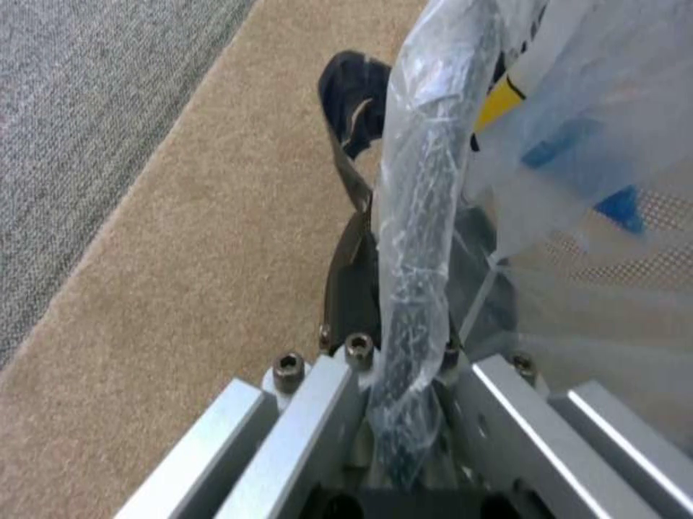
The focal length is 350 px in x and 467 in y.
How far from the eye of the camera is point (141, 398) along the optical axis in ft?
1.018

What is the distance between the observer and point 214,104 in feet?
1.307

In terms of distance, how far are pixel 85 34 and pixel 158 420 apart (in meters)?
0.365

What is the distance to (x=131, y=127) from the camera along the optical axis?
0.391 metres

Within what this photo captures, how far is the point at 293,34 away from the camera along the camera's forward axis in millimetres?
435

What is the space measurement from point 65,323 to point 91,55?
24.8 cm

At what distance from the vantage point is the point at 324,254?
357mm

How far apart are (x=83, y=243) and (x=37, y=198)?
65 mm

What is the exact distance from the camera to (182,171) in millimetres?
373

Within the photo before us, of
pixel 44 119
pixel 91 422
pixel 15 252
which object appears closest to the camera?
pixel 91 422

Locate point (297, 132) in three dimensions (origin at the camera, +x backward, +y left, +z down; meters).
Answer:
(-0.395, 0.056, -0.110)

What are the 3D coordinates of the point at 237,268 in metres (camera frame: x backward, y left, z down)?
(-0.349, 0.108, 0.005)

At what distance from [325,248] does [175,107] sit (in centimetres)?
22.0

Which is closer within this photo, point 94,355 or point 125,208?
point 94,355

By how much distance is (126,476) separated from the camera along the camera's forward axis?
0.958 feet

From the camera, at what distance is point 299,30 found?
43.7 cm

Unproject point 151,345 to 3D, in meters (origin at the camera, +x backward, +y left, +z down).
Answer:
(-0.323, 0.180, 0.058)

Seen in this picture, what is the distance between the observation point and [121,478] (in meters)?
0.291

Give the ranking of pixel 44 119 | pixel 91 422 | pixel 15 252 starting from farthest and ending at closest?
pixel 44 119
pixel 15 252
pixel 91 422

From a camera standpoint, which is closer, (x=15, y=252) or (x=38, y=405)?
(x=38, y=405)

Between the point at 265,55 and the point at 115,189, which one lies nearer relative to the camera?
the point at 115,189

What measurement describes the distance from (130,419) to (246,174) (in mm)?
206

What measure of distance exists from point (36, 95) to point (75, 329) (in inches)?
8.87
